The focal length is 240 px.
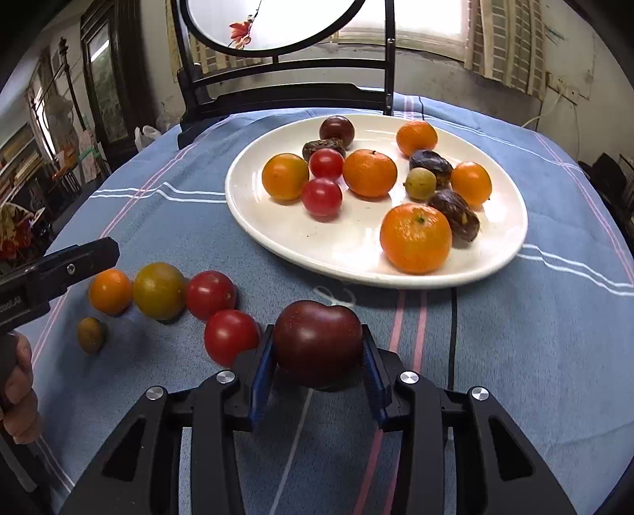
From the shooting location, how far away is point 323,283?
14.9cm

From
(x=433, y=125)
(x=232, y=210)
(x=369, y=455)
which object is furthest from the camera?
(x=433, y=125)

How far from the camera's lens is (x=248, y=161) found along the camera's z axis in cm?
20.3

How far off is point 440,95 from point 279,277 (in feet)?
3.465

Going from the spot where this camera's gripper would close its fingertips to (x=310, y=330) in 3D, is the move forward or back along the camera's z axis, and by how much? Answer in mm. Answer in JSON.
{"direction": "back", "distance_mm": 31}

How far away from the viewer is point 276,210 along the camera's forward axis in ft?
0.606

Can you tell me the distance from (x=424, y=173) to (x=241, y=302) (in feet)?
0.552

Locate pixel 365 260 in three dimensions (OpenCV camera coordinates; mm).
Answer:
(30, -6, 151)

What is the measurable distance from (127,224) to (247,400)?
0.256m

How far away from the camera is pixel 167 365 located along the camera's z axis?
0.121 m

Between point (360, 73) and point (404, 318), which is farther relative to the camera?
point (360, 73)

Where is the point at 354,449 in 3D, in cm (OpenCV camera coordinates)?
(1.7, 8.6, 9.2)

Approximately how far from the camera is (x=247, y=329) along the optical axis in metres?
0.114

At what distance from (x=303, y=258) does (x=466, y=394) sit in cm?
9.4

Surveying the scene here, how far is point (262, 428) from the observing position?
10.1 centimetres

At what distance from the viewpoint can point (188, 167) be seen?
0.847ft

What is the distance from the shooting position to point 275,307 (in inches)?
5.55

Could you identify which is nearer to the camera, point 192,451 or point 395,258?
point 192,451

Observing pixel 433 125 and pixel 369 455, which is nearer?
pixel 369 455

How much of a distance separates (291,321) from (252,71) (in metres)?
0.392

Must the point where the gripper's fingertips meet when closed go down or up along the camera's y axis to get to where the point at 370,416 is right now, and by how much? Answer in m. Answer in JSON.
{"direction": "down", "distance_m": 0.036}

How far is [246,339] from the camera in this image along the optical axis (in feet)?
0.366

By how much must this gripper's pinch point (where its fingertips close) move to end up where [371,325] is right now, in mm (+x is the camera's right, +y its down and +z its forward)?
(28, -5, 1)

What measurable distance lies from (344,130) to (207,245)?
0.179 meters

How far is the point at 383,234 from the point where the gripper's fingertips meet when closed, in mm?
68

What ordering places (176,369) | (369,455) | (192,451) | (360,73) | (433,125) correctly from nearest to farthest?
(192,451) < (369,455) < (176,369) < (433,125) < (360,73)

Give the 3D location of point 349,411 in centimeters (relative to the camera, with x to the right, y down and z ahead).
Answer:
(1.5, 6.9, 10.4)
